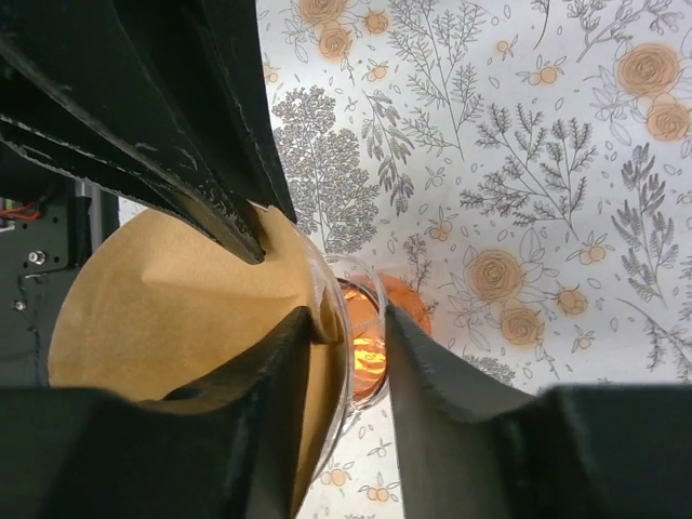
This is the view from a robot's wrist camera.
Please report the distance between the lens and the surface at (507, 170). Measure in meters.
0.320 m
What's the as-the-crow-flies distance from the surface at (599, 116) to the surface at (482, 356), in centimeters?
19.5 cm
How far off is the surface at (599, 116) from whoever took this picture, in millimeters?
306 mm
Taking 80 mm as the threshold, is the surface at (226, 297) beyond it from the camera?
Yep
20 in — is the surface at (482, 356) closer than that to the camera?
Yep
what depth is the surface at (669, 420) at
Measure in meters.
0.031 m
